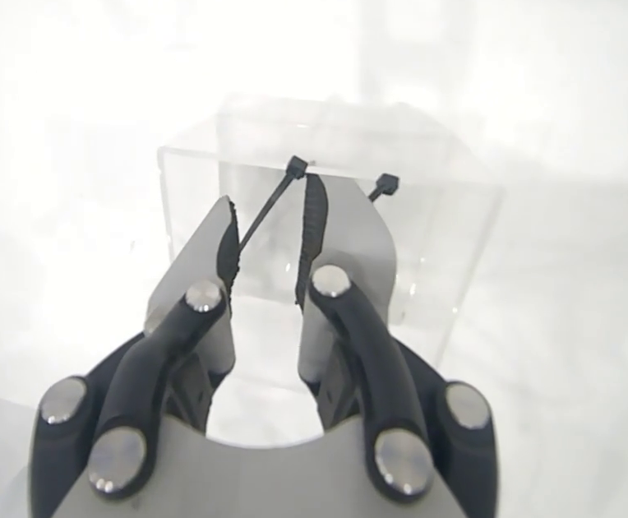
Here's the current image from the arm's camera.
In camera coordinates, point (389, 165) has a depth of 134 millimeters.
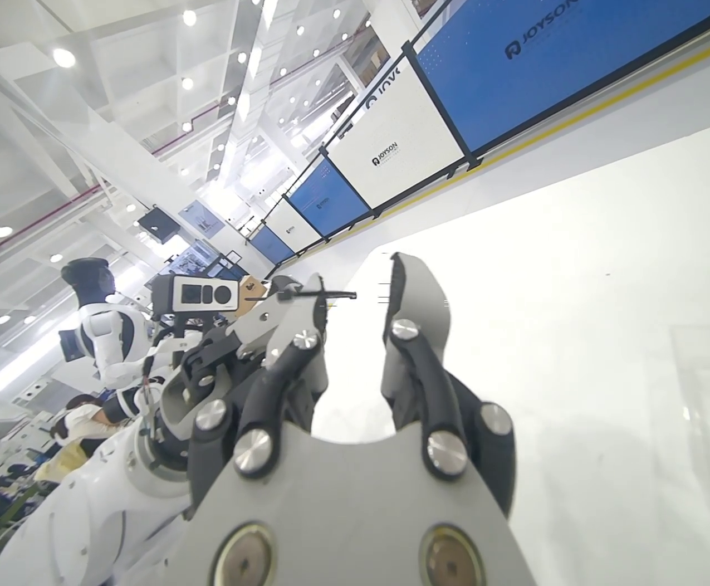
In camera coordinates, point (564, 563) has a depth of 162 millimeters.
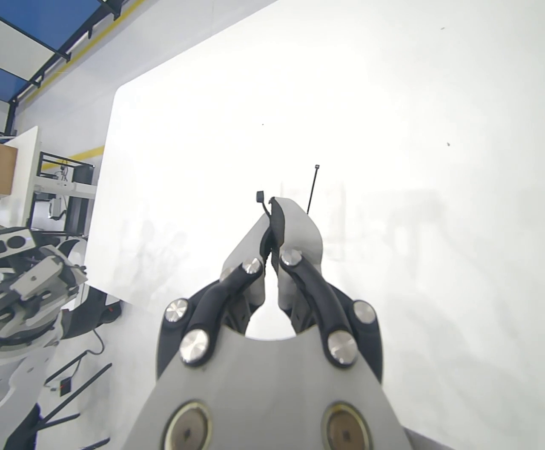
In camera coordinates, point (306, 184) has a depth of 273 millimeters.
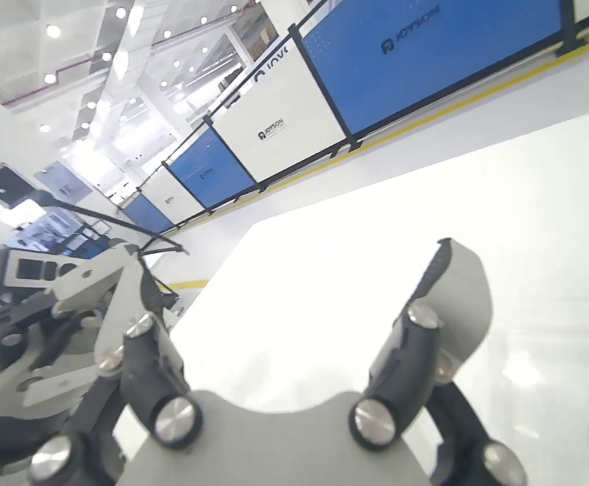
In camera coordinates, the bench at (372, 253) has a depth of 388 millimeters.
